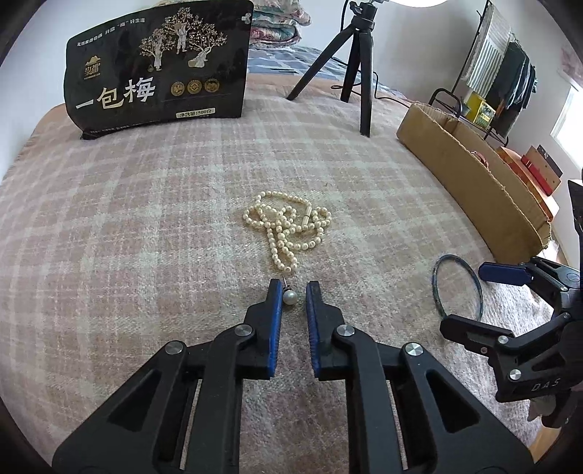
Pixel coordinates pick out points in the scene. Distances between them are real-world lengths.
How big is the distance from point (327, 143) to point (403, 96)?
0.64 m

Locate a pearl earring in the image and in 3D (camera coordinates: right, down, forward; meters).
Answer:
(290, 296), at (-0.001, 0.036, 0.119)

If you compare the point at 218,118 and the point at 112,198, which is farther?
the point at 218,118

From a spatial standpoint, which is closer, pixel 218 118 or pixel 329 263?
pixel 329 263

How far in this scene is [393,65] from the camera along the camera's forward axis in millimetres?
1347

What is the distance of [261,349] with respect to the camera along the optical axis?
0.07 meters

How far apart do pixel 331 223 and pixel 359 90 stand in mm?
440

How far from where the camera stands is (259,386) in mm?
89

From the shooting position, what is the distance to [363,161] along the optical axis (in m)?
0.22

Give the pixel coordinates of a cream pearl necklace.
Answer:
(288,224)

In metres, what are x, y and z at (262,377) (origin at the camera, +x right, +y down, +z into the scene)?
(-0.010, 0.049, 0.063)

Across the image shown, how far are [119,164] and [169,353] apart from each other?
7.33 inches

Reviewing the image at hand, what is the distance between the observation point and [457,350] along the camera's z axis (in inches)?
4.37

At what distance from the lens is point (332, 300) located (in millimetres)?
124

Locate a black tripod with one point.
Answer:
(359, 62)

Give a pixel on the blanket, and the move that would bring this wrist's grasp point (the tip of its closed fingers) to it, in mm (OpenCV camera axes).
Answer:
[146, 219], offset (-100, -42, 1)

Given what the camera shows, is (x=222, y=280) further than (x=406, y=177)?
No

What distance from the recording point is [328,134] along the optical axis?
0.810ft

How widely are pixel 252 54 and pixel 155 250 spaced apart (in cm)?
84.1

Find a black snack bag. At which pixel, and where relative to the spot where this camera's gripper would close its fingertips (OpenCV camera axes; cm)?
[160,69], offset (-14.2, -20.8, 3.5)

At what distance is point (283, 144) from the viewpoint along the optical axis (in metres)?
0.21

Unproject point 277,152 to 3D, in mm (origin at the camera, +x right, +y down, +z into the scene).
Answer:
(-13, -72, 202)
